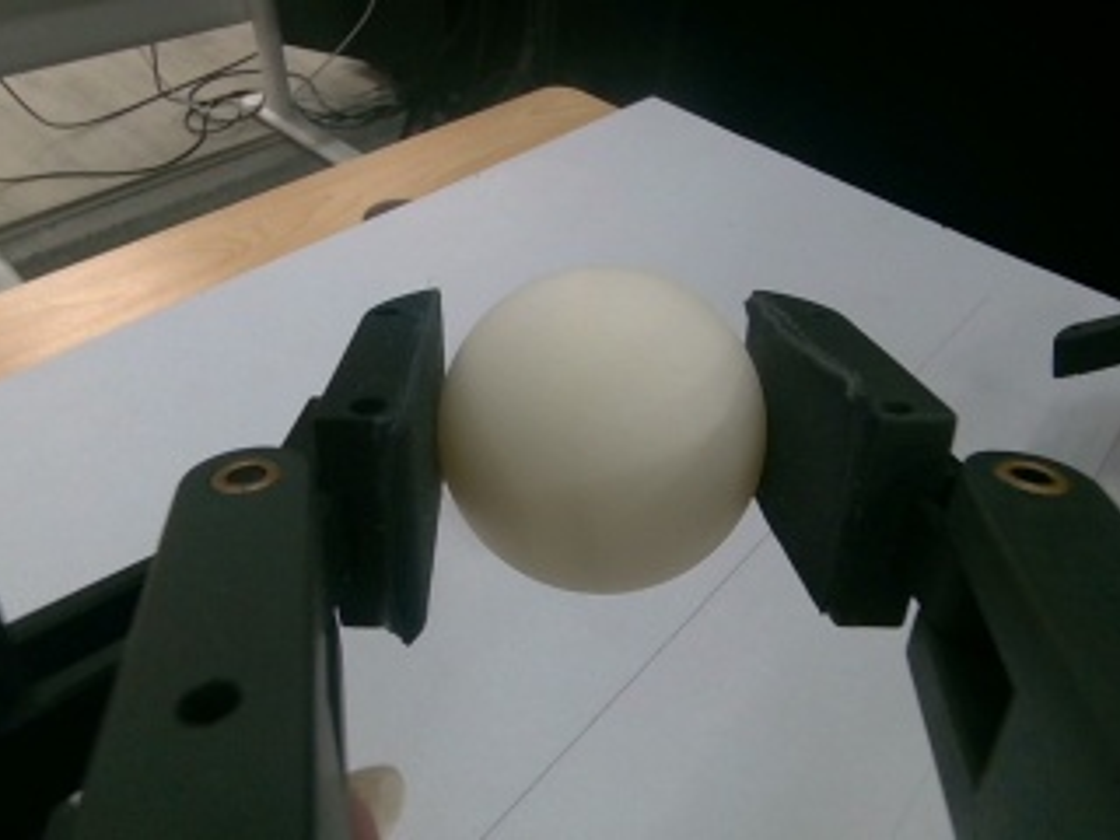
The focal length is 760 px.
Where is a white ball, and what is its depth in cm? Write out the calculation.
Position in the image: (600, 414)
Edges: (442, 430), (764, 430)
Span in pixels = 764 - 442 = 322 px
True span ≈ 4.3 cm
Distance = focal length × true span / span in pixels = 760 × 4.3 / 322 = 10.1 cm
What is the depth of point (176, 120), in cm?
200.8
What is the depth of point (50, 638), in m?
0.070
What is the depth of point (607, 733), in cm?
25.7
